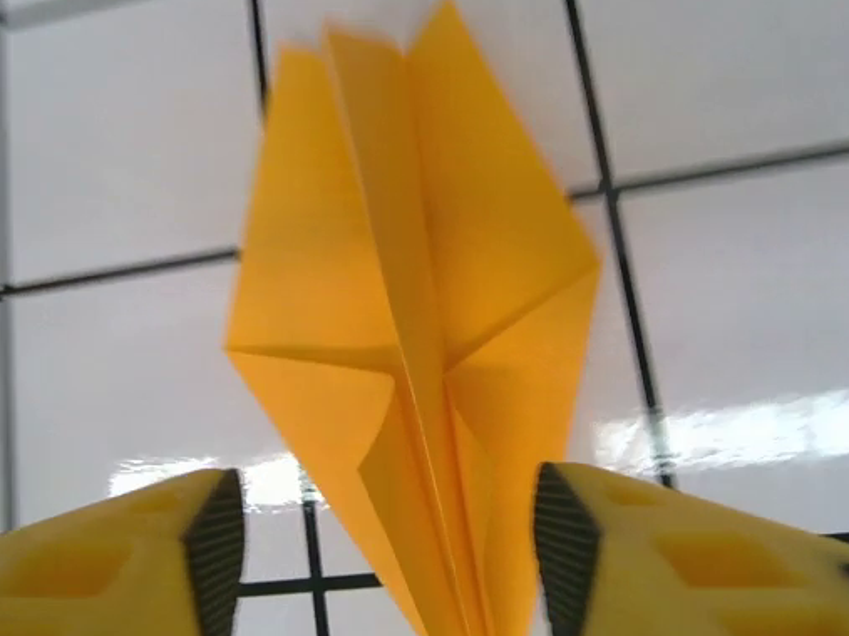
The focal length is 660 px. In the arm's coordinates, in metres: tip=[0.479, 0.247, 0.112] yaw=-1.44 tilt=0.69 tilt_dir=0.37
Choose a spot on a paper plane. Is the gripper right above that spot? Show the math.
Paper plane: at (409, 335)
Where the gripper would land: (448, 451)
Gap right in the image ≈ -0.009 m
Gap up in the image ≈ 0.029 m
Image right, in the arm's axes = (cos(yaw), sin(yaw)) = (cos(-1.44), sin(-1.44)) = (0.130, -0.991)
Image up, in the arm's axes = (-sin(yaw), cos(yaw)) = (0.991, 0.130)
Move = gap right × image right + gap up × image up = -0.009 × (0.130, -0.991) + 0.029 × (0.991, 0.130) = (0.028, 0.013) m
Goal = tip + move = (0.479, 0.247) + (0.028, 0.013) = (0.507, 0.260) m
Distance to move = √(0.028² + 0.013²) = 0.031 m
Lined up (within 0.02 m)? 0.031 ≥ 0.02, so no
